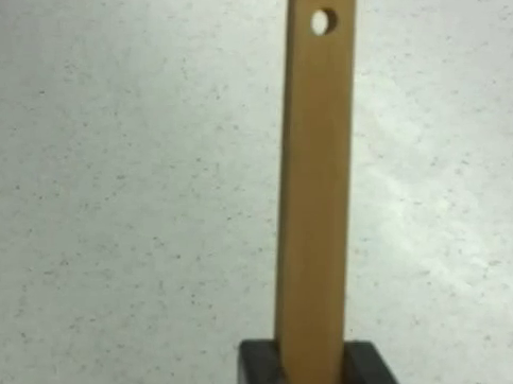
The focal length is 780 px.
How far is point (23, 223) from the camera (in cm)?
38.5
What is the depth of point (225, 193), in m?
0.366
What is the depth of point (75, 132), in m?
0.401
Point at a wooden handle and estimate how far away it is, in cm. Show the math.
Position in the image: (320, 42)
Endpoints: (281, 207), (348, 210)
Size in the image = sqrt((348 - 281)^2 + (210 - 207)^2) = 67 px
Actual size ≈ 1.3 cm
Depth = focal length * actual size / size in the image = 780 * 1.3 / 67 = 15.1 cm
